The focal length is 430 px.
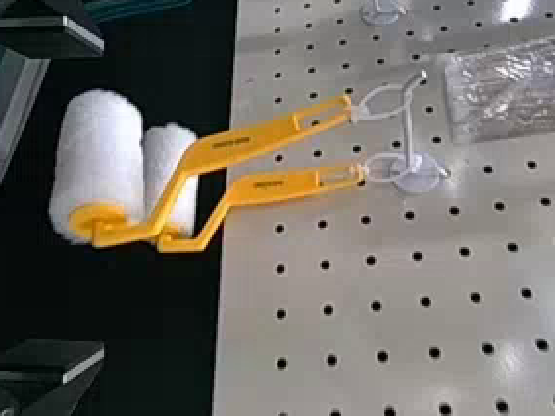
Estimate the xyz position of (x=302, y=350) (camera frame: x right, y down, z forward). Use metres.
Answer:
(0.015, 0.083, 0.250)

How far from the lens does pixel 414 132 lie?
0.308 metres

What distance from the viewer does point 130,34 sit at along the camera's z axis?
451mm

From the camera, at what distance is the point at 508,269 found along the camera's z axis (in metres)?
0.248

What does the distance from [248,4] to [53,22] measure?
1.054 feet

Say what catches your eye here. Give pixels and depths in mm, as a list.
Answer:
- rollers (120, 177): 224 mm

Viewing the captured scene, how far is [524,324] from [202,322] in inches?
7.93

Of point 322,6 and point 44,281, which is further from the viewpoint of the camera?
point 322,6

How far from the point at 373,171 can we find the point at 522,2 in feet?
0.710

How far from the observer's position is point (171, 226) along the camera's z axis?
0.933ft

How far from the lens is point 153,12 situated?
0.463 meters

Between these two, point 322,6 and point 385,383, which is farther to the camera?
point 322,6

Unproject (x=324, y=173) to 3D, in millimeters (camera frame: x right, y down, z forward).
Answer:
(33, -24, 295)

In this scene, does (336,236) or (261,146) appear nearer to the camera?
(261,146)

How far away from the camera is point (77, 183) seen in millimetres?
219

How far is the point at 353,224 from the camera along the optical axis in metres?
0.282

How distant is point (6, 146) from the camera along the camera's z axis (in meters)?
0.266

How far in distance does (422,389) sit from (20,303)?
0.981ft
